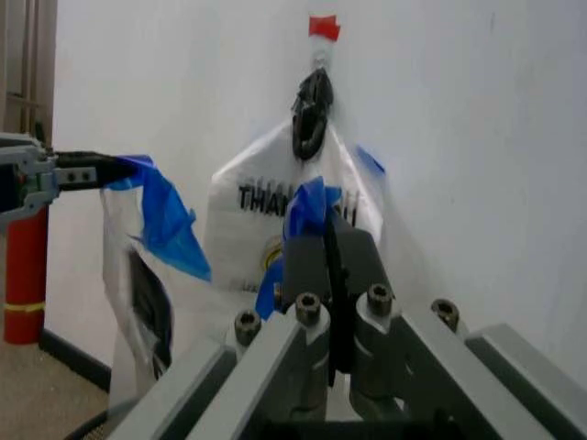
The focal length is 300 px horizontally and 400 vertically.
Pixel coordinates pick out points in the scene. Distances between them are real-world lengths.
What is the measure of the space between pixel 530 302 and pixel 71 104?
41.95 inches

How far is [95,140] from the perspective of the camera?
2.536ft

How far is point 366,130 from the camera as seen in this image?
20.14 inches

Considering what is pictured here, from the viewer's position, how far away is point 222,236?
543 mm

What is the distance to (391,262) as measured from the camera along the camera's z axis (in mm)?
499

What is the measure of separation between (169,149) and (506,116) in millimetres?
642

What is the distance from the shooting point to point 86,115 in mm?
785

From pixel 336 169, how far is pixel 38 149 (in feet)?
1.22

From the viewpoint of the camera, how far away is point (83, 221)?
2.619ft

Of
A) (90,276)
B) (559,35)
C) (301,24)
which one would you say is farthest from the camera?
(90,276)

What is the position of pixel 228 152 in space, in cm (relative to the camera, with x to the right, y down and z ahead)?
(-12.8, -10.7, 61.9)

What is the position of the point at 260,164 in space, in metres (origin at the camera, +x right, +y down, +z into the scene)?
(-0.055, -0.077, 0.537)

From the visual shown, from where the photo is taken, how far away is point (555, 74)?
411 millimetres

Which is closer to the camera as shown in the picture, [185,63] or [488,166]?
[488,166]

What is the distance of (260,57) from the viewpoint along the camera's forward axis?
0.59 m

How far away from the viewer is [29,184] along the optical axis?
0.722 ft

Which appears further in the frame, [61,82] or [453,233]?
[61,82]

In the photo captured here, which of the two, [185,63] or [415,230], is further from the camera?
[185,63]

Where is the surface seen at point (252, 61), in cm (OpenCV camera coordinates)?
(-7.6, -23.8, 59.4)

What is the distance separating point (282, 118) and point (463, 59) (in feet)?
1.00

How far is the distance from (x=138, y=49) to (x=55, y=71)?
1.058 ft

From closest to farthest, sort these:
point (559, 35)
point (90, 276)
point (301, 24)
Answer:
point (559, 35)
point (301, 24)
point (90, 276)

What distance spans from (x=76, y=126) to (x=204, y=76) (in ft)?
1.40
